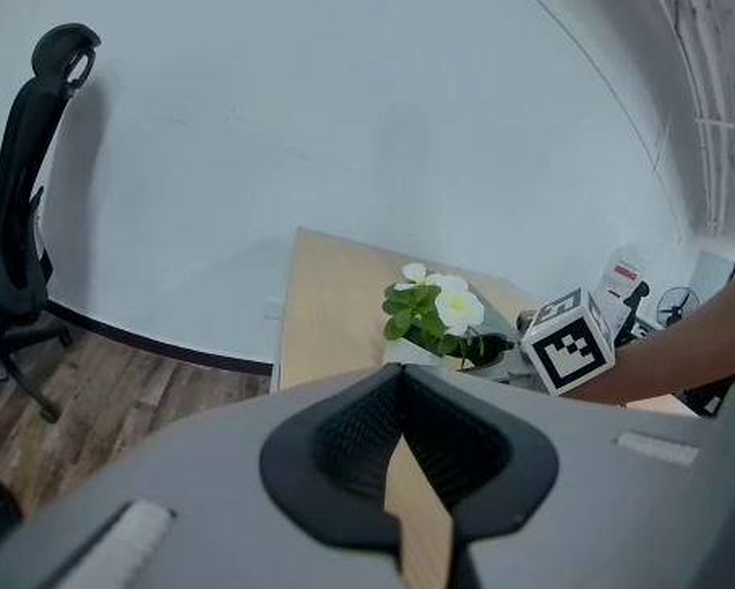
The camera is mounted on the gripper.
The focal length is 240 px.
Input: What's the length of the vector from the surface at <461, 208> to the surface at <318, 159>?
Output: Around 0.582 m.
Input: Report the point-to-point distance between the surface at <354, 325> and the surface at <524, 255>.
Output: Around 1.134 m.
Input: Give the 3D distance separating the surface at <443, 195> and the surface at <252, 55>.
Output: Around 0.813 m.
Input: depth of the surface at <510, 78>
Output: Around 0.649 m.
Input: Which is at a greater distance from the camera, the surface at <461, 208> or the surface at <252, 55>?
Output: The surface at <461, 208>.
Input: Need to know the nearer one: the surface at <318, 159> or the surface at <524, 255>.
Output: The surface at <318, 159>.
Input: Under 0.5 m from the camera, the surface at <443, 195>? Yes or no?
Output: No.
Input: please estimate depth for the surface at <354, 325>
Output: Around 0.383 m.
